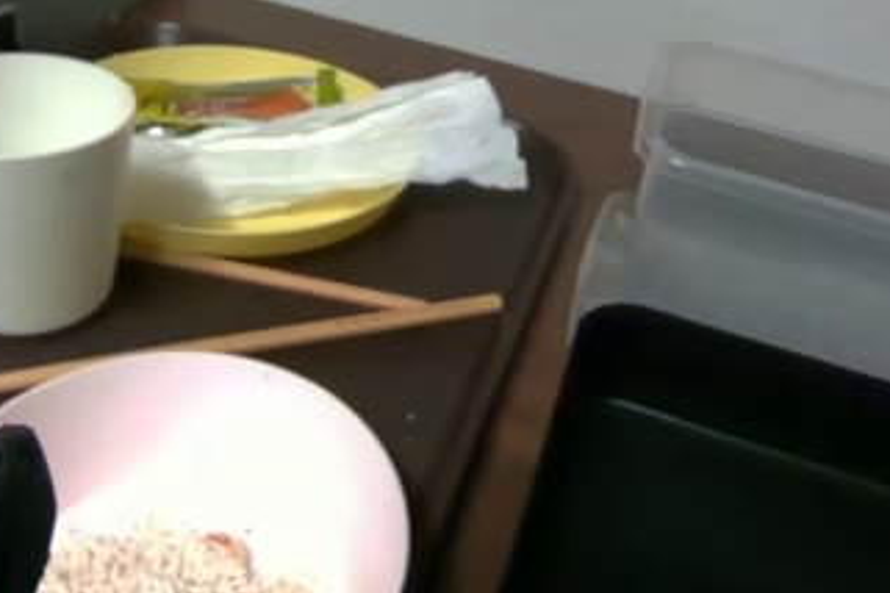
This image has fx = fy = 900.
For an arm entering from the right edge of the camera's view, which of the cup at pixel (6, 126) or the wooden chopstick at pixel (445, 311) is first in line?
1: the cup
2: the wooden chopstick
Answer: 2
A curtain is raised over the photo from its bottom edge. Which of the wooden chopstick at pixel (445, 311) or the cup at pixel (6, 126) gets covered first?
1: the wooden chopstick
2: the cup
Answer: 1
